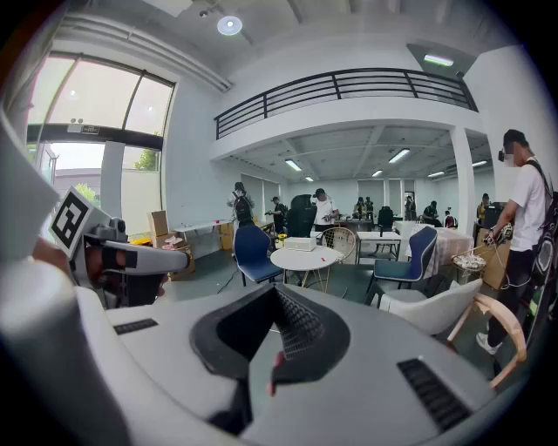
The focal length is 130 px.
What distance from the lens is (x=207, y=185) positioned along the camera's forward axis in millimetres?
3061

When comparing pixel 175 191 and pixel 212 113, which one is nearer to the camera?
pixel 175 191

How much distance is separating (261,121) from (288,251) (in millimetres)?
2553

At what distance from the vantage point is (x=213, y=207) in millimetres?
3247

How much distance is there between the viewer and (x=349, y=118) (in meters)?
1.626

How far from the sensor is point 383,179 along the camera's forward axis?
14.559 ft

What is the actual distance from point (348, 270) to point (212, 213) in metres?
3.286

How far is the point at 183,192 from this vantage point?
2.476 metres

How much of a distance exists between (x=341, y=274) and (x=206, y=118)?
4600mm

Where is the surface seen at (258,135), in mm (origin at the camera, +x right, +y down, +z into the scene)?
(-410, -1691, 2320)

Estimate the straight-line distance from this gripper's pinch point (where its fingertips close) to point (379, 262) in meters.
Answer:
1.508

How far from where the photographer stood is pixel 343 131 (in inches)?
94.47

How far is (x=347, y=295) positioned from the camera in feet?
4.233

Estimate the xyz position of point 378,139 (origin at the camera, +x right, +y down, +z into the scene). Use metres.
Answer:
(2.453, -2.003, 2.481)

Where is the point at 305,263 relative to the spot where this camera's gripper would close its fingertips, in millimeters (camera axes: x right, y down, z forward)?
(172, 214, 687)

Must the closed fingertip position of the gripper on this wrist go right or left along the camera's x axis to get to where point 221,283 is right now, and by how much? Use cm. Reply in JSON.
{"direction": "left", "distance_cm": 83.6}

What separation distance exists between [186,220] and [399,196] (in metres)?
7.198

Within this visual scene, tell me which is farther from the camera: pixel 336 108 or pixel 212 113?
pixel 212 113

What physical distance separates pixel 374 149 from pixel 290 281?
4.071m

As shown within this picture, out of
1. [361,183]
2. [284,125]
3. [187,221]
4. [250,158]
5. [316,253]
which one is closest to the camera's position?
[316,253]

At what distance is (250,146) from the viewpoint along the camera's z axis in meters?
2.566

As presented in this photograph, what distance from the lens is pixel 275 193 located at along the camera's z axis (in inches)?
222.69

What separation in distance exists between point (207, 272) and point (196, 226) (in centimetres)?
93.7

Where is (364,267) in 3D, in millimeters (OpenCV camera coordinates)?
(1398, 769, 1866)

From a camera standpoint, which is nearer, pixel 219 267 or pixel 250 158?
pixel 219 267

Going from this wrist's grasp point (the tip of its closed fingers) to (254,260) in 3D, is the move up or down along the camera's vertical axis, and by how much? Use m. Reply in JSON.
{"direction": "down", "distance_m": 0.394}

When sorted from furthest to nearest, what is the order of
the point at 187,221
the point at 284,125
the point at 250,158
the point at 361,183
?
the point at 361,183 > the point at 250,158 > the point at 187,221 > the point at 284,125
